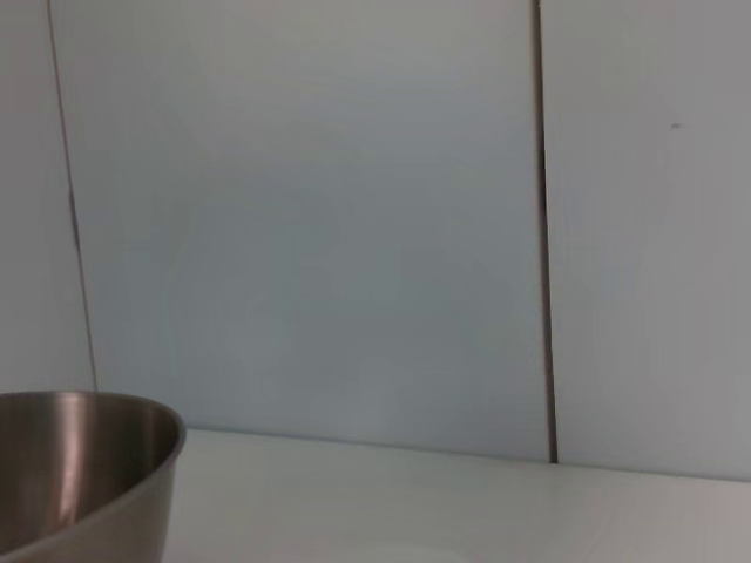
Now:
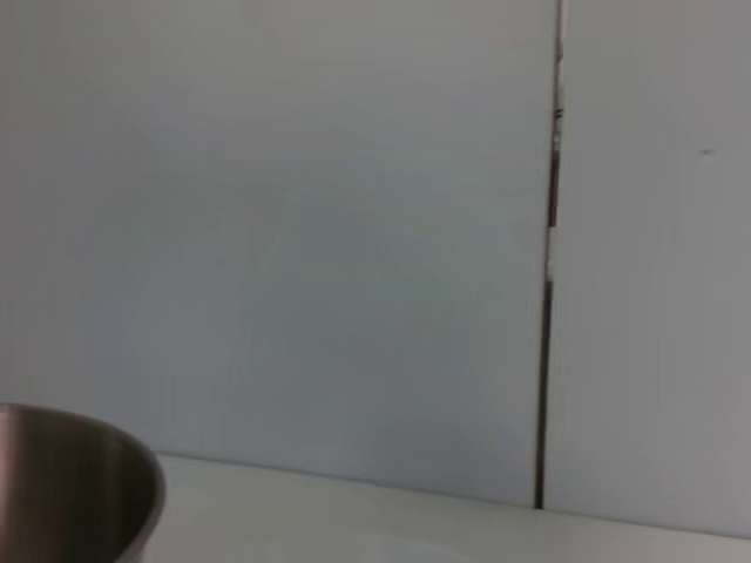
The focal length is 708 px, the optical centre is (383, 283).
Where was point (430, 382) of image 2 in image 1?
[446, 356]
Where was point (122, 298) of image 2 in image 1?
[186, 302]
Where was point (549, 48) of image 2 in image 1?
[521, 48]
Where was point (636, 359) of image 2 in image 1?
[627, 322]
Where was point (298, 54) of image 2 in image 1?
[308, 78]
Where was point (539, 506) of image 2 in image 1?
[554, 460]
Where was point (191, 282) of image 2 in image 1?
[240, 284]
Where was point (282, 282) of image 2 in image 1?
[313, 277]
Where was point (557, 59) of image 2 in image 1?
[529, 56]
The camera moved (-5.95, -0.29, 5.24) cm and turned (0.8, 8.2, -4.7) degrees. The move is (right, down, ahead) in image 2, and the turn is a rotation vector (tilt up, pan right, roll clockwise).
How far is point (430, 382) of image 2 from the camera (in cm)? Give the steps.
Same point in image 1: (446, 356)
Lens distortion: small
With the camera's turn undone = (446, 356) rotated by (-0.8, -8.2, 4.7) degrees = (338, 367)
Disparity in x = 338 - 430 = -92 px
Pixels from centre = 338 - 383 = -45 px
Depth = (focal length × move right - pixels from centre × move ahead) / disparity = (708 × (-5.95) - (-45) × 5.24) / (-92) = (-4212.6 - (-235.8)) / (-92) = -3976.8 / (-92) = 43.2 cm
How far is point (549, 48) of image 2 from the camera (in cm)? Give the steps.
Same point in image 1: (521, 48)
Lens distortion: small
With the camera's turn undone = (521, 48) rotated by (-0.8, -8.2, 4.7) degrees = (436, 71)
Disparity in x = 436 - 549 = -113 px
Pixels from centre = 436 - 383 = 53 px
Depth = (focal length × move right - pixels from centre × move ahead) / disparity = (708 × (-5.95) - 53 × 5.24) / (-113) = (-4212.6 - 277.72) / (-113) = -4490.32 / (-113) = 39.7 cm
